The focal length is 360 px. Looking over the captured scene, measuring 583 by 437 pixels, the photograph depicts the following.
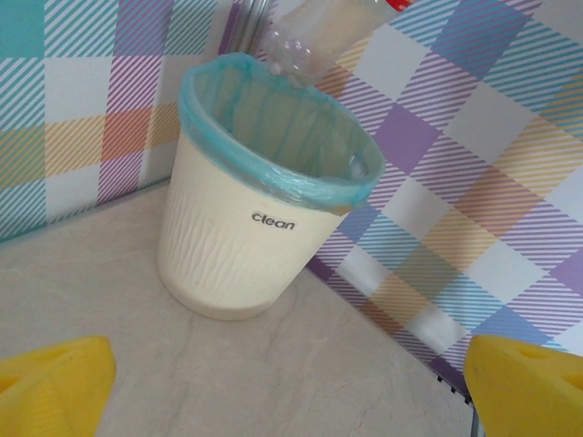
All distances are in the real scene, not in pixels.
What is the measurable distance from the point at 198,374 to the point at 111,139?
1.235 ft

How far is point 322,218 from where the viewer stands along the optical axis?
0.406 m

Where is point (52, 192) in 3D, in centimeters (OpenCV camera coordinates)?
(-34.8, -4.0, 52.8)

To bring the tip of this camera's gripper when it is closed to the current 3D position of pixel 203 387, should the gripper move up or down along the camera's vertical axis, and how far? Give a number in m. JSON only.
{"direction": "down", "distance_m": 0.183}

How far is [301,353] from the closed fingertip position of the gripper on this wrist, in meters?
0.502

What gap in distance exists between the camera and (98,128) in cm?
52.5

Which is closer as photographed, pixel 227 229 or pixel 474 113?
pixel 227 229

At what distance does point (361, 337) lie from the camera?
64.0 centimetres

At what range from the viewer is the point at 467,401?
2.153 feet

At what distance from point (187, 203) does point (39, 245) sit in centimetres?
25.5

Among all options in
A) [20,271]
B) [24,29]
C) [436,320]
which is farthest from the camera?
[436,320]

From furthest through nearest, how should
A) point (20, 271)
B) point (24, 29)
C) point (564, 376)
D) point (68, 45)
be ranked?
1. point (20, 271)
2. point (68, 45)
3. point (24, 29)
4. point (564, 376)

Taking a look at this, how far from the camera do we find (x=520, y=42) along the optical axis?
0.470m

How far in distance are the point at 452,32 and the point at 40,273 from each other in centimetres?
66.4

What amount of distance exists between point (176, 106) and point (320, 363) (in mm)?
502

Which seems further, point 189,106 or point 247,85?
point 247,85

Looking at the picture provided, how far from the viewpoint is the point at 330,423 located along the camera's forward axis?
49.8 cm

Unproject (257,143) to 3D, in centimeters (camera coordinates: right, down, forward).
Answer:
(-4.2, -11.1, 52.3)

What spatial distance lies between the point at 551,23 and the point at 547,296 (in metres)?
0.399

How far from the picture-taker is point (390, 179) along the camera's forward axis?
24.68 inches

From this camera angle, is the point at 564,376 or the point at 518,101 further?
the point at 518,101

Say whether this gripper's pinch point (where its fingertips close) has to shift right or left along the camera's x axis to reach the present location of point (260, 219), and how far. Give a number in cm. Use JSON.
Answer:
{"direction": "left", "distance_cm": 2.9}

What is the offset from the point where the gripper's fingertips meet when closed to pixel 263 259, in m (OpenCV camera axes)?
(-0.029, 0.015, 0.355)

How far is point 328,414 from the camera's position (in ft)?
1.662

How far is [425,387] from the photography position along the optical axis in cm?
61.7

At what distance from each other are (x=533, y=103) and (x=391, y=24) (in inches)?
9.14

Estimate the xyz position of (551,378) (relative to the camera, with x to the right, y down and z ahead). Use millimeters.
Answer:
(50, 30, 67)
